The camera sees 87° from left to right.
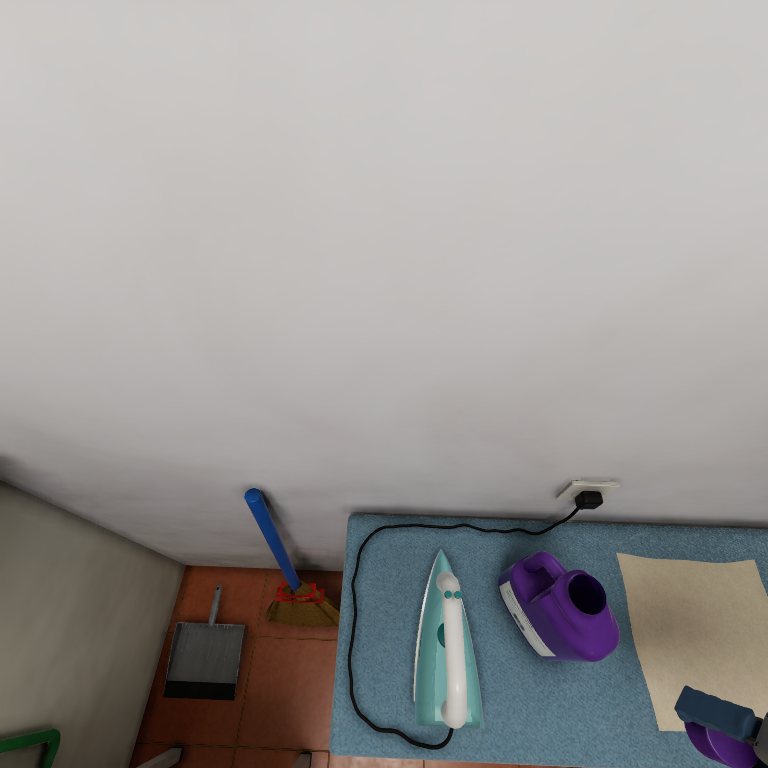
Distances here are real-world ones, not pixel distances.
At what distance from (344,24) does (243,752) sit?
1.788 metres

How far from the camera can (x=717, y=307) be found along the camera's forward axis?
0.362m

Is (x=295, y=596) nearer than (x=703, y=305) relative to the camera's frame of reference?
No

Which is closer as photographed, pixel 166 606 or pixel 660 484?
pixel 660 484

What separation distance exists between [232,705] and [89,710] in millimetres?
435

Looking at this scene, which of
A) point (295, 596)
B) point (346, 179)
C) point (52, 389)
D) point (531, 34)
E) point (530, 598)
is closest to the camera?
point (531, 34)

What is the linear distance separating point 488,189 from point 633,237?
122 mm

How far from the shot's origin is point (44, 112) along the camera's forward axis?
248 millimetres

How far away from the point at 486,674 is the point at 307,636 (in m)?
0.953

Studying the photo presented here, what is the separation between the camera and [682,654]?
746mm

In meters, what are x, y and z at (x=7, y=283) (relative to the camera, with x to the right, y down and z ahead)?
(-0.342, -0.091, 0.368)

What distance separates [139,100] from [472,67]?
0.194 m

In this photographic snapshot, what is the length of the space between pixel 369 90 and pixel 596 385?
387 mm

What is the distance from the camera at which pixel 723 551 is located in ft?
2.776

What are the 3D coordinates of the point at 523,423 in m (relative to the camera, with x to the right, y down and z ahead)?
(0.189, 0.054, 0.550)

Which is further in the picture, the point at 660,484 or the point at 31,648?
the point at 31,648

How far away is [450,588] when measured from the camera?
0.684 m

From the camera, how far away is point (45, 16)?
210mm

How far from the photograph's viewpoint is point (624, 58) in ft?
0.708

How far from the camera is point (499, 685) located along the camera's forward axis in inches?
28.37

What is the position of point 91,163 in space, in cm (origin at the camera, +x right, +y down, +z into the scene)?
(-19.7, -14.9, 27.3)

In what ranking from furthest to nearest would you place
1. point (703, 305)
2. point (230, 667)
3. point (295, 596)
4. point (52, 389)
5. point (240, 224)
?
point (230, 667) → point (295, 596) → point (52, 389) → point (703, 305) → point (240, 224)

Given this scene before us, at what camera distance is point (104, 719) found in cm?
115.4
